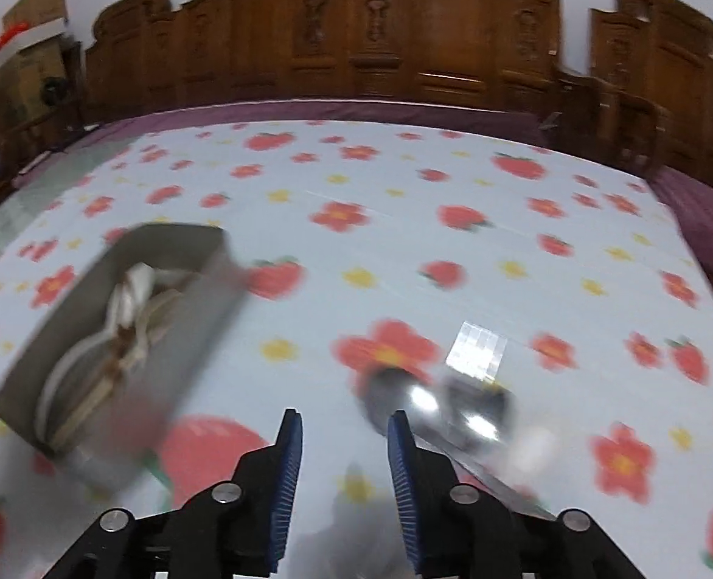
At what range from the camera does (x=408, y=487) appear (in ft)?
0.27

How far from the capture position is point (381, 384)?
21.4 centimetres

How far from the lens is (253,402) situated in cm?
22.7

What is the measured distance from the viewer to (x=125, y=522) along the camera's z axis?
0.06m

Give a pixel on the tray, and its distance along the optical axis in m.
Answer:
(188,359), 0.231 m

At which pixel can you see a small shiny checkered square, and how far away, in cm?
(474, 348), 25.3 cm

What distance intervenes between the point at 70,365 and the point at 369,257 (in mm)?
266

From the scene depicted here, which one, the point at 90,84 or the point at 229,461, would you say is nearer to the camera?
the point at 229,461

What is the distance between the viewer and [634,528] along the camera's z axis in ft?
0.48

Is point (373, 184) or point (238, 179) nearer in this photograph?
point (373, 184)

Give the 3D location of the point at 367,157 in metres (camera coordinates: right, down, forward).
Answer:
(0.016, -0.182, 0.493)

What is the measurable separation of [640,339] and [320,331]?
27.2 cm

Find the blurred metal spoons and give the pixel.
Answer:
(401, 398)

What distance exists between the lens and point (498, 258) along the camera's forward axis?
32.7 cm

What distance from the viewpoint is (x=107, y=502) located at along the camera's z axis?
0.553 ft

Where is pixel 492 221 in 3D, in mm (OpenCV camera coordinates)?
(142, -73, 372)

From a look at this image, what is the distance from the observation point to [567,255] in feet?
1.09

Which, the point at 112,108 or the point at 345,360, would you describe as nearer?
the point at 345,360

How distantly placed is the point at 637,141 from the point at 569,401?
2.428 ft

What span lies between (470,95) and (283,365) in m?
1.13
